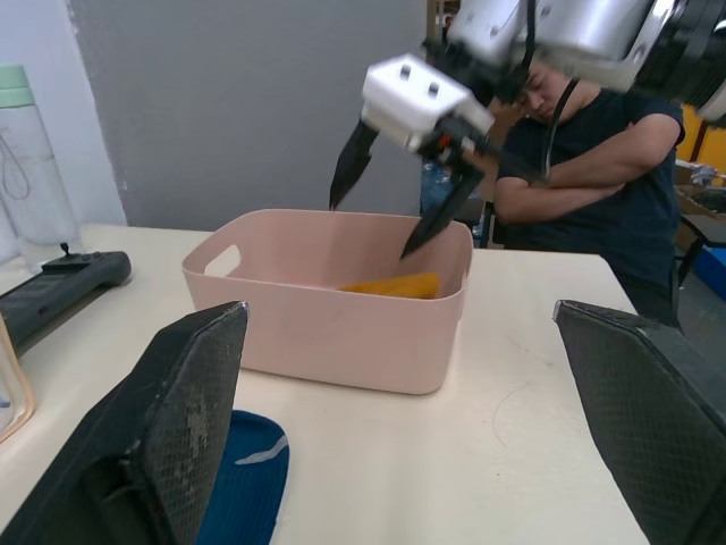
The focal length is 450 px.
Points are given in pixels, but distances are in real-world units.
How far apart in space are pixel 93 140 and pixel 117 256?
339 millimetres

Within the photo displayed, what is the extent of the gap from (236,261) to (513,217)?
749 mm

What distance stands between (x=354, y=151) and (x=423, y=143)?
0.08m

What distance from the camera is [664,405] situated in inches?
2.59

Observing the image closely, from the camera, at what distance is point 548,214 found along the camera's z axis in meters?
0.98

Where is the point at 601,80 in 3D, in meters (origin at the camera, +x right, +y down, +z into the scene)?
(0.147, -0.117, 0.273)

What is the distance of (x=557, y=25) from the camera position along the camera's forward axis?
0.26 meters

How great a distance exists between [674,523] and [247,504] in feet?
0.84

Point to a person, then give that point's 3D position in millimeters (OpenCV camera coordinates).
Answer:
(589, 170), at (460, -203, 907)

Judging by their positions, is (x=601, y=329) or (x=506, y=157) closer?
(x=601, y=329)

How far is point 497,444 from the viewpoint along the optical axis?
0.31m

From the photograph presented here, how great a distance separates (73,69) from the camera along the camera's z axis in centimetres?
70.2

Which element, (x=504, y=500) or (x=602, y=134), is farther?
(x=602, y=134)

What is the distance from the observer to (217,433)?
80 millimetres

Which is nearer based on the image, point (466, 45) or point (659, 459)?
point (659, 459)

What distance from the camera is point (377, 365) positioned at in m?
0.34

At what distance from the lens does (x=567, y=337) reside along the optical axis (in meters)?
0.10

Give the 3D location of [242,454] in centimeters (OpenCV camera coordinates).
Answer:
(-8.1, 12.3, 29.9)
